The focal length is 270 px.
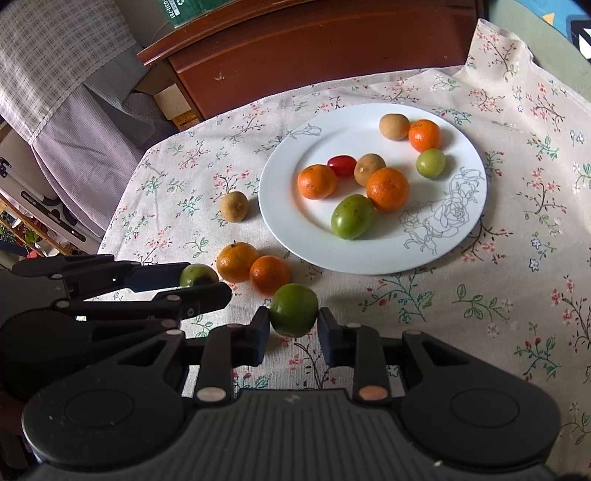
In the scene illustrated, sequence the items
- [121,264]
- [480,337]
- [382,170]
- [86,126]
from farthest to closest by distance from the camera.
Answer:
[86,126], [382,170], [121,264], [480,337]

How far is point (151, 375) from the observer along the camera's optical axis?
5.9cm

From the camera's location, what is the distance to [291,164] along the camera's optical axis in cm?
26.3

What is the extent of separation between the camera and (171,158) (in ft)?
1.258

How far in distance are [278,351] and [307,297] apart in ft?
0.211

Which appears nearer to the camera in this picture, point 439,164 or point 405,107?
point 439,164

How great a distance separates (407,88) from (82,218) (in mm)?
829

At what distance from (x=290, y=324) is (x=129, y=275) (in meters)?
0.123

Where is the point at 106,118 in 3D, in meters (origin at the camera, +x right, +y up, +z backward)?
(-0.383, 0.271, -0.429)

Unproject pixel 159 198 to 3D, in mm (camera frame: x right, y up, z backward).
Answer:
(-176, 67, -334)

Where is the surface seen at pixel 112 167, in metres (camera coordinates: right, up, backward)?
(-0.413, 0.189, -0.518)

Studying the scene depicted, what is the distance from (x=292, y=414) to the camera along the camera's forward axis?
0.051m

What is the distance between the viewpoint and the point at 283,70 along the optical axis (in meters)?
0.319

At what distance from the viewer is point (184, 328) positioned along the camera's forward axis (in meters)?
0.218

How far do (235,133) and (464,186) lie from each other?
29.5cm

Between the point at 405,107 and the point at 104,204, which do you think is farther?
the point at 104,204

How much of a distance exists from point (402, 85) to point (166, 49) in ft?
1.055

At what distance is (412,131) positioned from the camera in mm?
216

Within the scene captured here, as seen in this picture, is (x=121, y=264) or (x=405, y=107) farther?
(x=405, y=107)

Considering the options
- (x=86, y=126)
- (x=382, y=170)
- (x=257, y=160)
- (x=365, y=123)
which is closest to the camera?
(x=382, y=170)

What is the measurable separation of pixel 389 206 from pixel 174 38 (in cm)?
33.6

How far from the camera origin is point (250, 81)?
0.335m

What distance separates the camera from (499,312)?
141 mm
